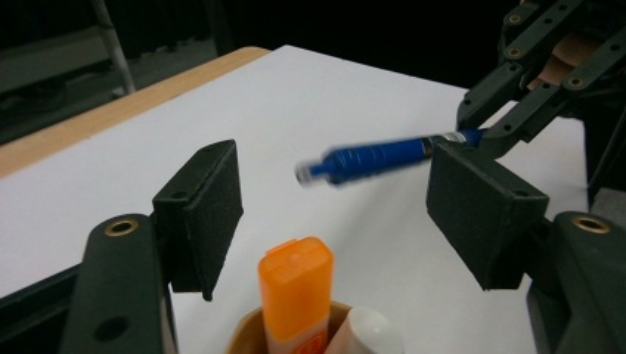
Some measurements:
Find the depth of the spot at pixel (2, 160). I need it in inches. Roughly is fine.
Roughly 14 inches.
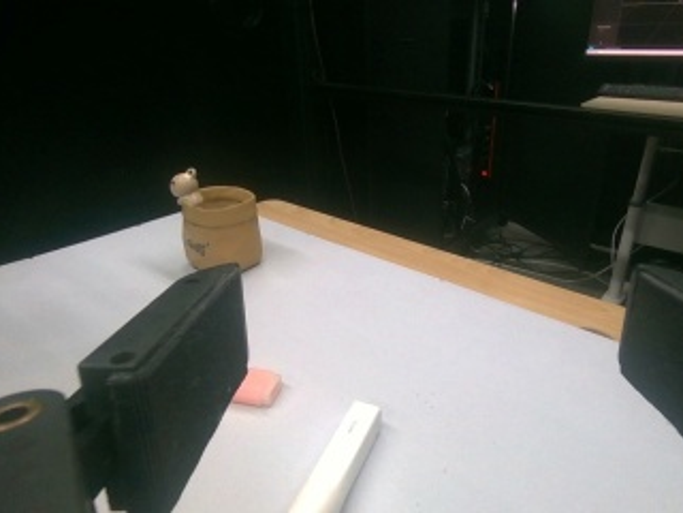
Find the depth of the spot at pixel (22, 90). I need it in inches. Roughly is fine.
Roughly 37 inches.
